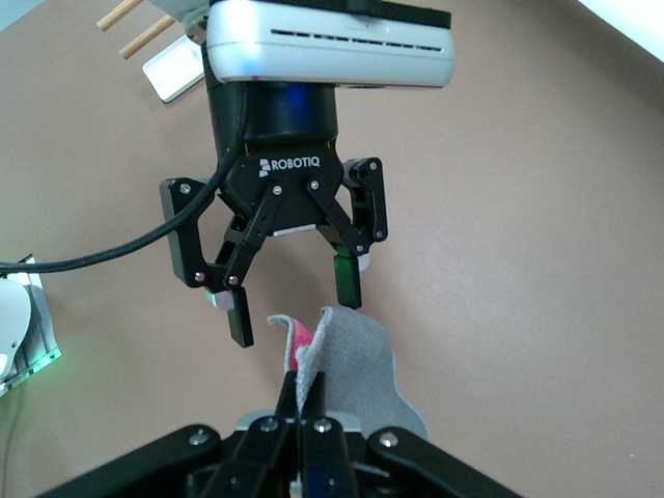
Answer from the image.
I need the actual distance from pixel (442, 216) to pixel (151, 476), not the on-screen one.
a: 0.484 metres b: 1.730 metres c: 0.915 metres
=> a
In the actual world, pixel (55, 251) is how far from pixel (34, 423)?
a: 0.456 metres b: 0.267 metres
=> b
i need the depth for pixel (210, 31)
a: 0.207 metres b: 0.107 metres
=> a
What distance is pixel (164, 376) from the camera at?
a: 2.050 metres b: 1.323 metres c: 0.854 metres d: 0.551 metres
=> d
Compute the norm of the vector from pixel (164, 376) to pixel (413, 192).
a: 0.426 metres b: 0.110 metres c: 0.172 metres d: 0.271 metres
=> a
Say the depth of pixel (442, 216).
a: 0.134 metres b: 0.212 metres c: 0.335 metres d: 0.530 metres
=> d
